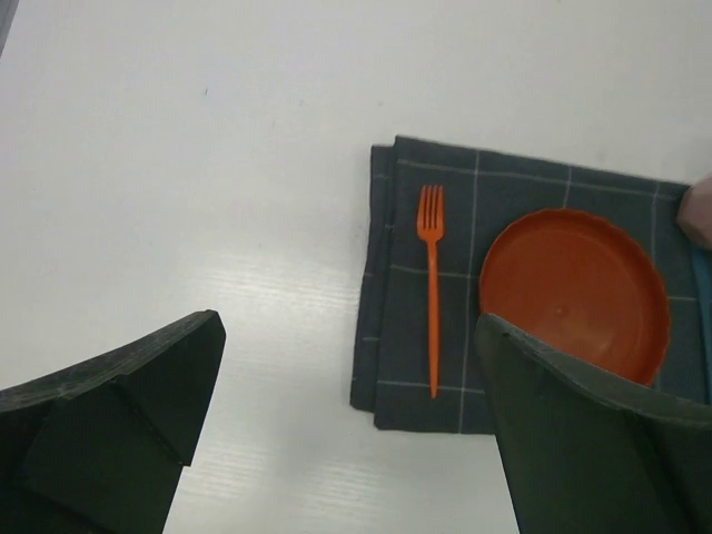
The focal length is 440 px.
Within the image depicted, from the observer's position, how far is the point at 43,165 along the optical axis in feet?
1.290

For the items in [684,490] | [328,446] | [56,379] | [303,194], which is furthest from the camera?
[303,194]

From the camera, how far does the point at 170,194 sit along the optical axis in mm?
394

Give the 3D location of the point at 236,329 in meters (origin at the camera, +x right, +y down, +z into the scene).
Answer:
(-0.107, 0.050, 0.374)

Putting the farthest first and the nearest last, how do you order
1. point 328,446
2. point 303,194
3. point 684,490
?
point 303,194
point 328,446
point 684,490

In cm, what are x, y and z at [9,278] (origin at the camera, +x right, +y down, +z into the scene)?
(-30.5, 0.6, 37.3)

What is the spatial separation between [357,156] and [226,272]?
160mm

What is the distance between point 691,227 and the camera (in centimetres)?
39.0

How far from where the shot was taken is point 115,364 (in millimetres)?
94

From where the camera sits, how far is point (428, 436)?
1.199 ft

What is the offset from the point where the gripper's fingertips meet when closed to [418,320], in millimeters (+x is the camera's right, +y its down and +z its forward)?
(54, 26, 224)

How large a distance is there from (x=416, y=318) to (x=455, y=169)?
0.142 m

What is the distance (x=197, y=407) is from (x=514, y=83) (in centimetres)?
42.8

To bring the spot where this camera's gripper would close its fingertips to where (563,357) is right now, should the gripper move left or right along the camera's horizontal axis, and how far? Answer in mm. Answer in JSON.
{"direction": "right", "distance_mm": 52}

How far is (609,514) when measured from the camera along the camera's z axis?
2.81 inches

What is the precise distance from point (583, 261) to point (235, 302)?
12.38 inches

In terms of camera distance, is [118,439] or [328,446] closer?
[118,439]

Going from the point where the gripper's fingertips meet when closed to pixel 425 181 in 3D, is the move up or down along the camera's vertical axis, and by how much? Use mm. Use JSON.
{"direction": "up", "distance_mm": 97}

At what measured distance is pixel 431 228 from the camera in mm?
387

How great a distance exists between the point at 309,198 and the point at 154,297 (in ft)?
0.530

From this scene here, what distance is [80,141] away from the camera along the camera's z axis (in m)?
0.399

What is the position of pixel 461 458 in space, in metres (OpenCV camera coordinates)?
(0.084, 0.157, 0.363)

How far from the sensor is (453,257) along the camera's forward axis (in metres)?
0.387

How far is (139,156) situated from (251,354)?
21.1 centimetres

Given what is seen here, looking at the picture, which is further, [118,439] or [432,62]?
[432,62]

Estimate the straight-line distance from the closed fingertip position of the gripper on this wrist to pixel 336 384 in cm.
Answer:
23.5

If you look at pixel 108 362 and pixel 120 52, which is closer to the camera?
pixel 108 362
